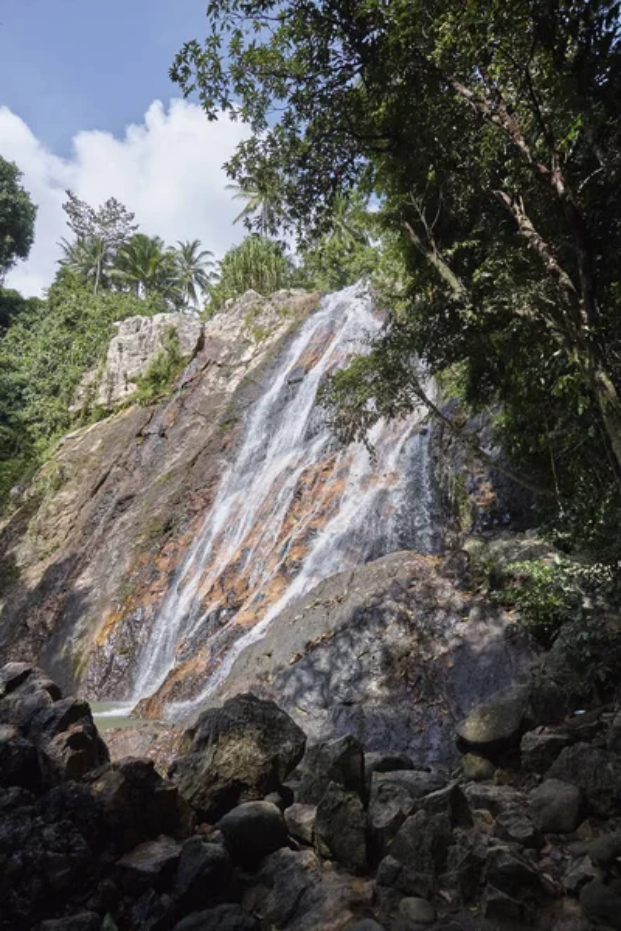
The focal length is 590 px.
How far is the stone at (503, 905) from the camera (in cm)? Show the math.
Endpoints: (482, 898), (526, 921)
Physical span ≈ 24.4 cm
Span in the image = √((526 - 482)² + (921 - 898)²) = 50 px
Distance from the camera = focal length × physical span / span in the image = 590 × 24.4 / 50 = 287.9 cm
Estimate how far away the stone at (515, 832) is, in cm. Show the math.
Endpoints: (494, 823), (543, 837)
Physical span ≈ 29.8 cm
Span in the image = √((543 - 494)² + (837 - 823)²) = 51 px
Distance from the camera = focal length × physical span / span in the image = 590 × 29.8 / 51 = 344.7 cm
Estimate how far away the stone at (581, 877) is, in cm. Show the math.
Endpoints: (563, 889), (591, 861)
Physical span ≈ 20.4 cm
Span in the image = √((591 - 563)² + (889 - 861)²) = 40 px
Distance from the camera = focal length × physical span / span in the image = 590 × 20.4 / 40 = 300.9 cm
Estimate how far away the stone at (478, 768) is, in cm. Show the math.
Endpoints: (461, 766), (494, 766)
Physical span ≈ 27.5 cm
Span in the image = 494 - 461 = 33 px
Distance from the camera = focal length × physical span / span in the image = 590 × 27.5 / 33 = 491.7 cm
